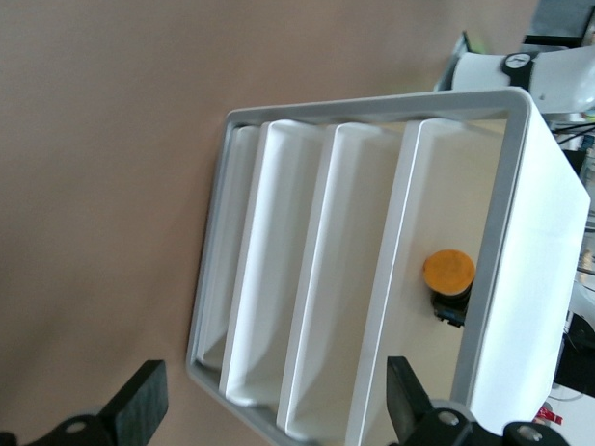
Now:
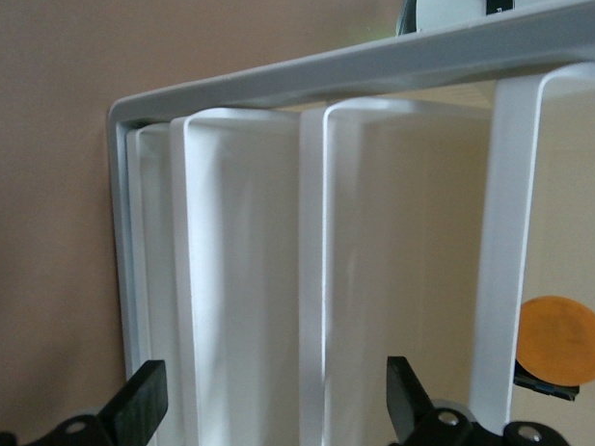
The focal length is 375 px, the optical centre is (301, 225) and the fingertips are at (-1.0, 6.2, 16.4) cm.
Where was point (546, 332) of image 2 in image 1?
[442, 266]
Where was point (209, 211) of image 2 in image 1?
[272, 176]
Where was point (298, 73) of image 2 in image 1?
[329, 107]
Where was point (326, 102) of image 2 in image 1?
[339, 123]
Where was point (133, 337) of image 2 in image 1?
[207, 264]
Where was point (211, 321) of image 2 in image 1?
[259, 249]
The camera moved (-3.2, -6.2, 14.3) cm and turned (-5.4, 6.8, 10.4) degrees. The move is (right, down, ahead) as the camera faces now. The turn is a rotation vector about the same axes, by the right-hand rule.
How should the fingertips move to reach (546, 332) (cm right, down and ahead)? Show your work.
Match in image 1: (442, 266)
Lens distortion: small
Corrected for the turn = (442, 266) rotated by (5.4, -6.8, -10.4) degrees = (395, 209)
Parallax in x = 395 - 546 = -151 px
Pixels from centre = 395 - 301 = 94 px
Depth = (focal length · move right - pixels from centre · move ahead) / parallax = (375 · (-3.2) - 94 · 14.3) / (-151) = (-1200 - 1344.2) / (-151) = -2544.2 / (-151) = 16.8 cm
Right of the camera ≈ 11.1 cm
Down from the camera ≈ 4.9 cm
From the fingertips = (right, down, depth) - fingertips = (11.1, 4.9, 16.8) - (-1.0, 6.2, 16.4) = (12.1, -1.3, 0.4) cm
Between the fingers? no
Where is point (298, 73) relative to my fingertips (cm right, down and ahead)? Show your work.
Match in image 1: (329, 107)
Lens distortion: small
Corrected for the turn = (329, 107) rotated by (5.4, -6.8, -10.4) degrees = (259, 68)
Parallax in x = 259 - 298 = -39 px
Pixels from centre = 259 - 301 = -42 px
Depth = (focal length · move right - pixels from centre · move ahead) / parallax = (375 · (-3.2) - (-42) · 14.3) / (-39) = (-1200 - (-600.6)) / (-39) = -599.4 / (-39) = 15.4 cm
Right of the camera = (x - centre x) · depth / focal length = (298 - 301) · 15.4 / 375 = -0.1 cm
Down from the camera = (y - centre y) · depth / focal length = (73 - 225) · 15.4 / 375 = -6.2 cm
From the fingertips = (right, down, depth) - fingertips = (-0.1, -6.2, 15.4) - (-1.0, 6.2, 16.4) = (0.9, -12.4, -1.0) cm
Between the fingers? no
